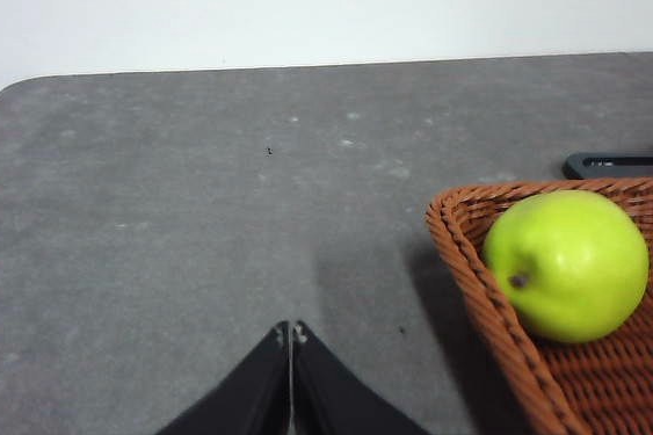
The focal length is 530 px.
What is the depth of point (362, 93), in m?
0.642
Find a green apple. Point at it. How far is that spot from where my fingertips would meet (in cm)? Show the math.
Where the fingertips would meet: at (290, 339), depth ≈ 13.3 cm
Green apple: at (568, 262), depth ≈ 23.0 cm
Ahead = object depth - fingertip depth = 23.0 - 13.3 = 9.7 cm
Right of the fingertips ≈ 12.1 cm
Down from the fingertips ≈ -1.4 cm
Total distance = √(ahead² + right² + down²) = √(9.7² + 12.1² + (-1.4)²) = 15.6 cm
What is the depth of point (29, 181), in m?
0.464
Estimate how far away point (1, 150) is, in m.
0.522
